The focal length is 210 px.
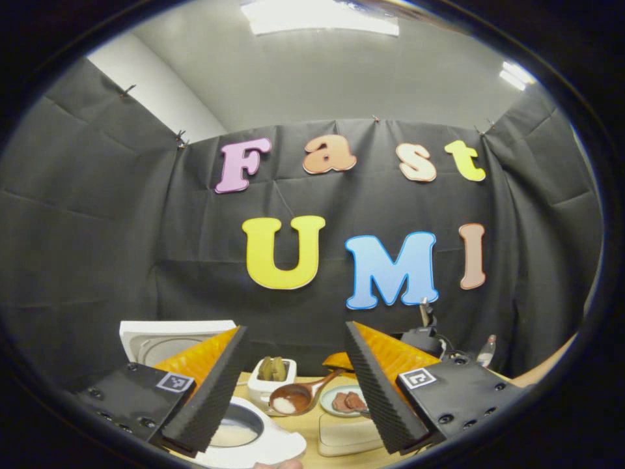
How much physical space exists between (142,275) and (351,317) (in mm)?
953

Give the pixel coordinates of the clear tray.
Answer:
[344,431]

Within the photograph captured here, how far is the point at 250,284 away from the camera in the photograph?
805mm

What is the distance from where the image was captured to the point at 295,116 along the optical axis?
2.167 meters

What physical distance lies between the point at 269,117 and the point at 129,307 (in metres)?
2.582

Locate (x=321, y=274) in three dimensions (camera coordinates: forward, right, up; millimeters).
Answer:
(795, 36, -176)

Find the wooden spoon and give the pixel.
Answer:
(294, 397)

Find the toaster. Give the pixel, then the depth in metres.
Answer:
(270, 384), 0.435 metres

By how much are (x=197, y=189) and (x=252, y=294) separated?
0.683 metres

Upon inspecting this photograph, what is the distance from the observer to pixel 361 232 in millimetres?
808

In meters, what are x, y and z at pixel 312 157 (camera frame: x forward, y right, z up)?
(0.944, 0.005, 0.423)

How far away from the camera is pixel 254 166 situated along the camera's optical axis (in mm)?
965

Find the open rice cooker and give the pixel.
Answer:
(239,430)

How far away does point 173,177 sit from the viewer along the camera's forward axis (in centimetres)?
97.4

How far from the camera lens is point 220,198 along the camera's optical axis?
0.931 meters

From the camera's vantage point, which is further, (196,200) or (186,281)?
(196,200)

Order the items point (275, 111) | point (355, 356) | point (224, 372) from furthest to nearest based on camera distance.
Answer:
point (275, 111) > point (355, 356) > point (224, 372)

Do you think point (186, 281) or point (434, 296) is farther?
point (186, 281)

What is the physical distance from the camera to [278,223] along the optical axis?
86.2cm

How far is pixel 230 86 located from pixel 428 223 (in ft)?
7.682

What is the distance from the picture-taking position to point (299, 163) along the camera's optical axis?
941 millimetres
